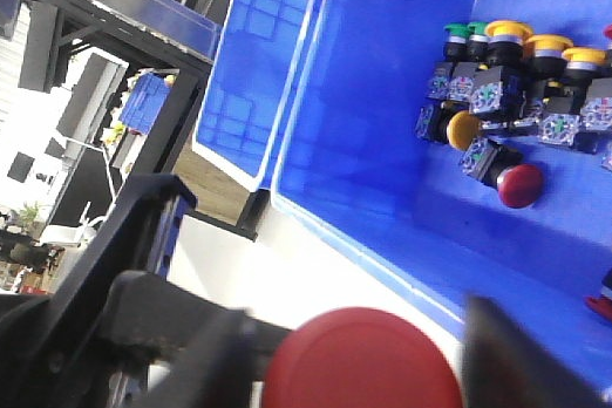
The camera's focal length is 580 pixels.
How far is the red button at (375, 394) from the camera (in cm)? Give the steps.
Physical span ~ 3.7 cm
Opposite edges: (262, 394), (460, 394)
Apparent span = 460 - 262 = 198 px
Depth = focal length * physical span / apparent span = 580 * 3.7 / 198 = 10.8 cm
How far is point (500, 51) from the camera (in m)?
0.477
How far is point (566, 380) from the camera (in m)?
0.082
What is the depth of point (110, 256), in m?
0.185
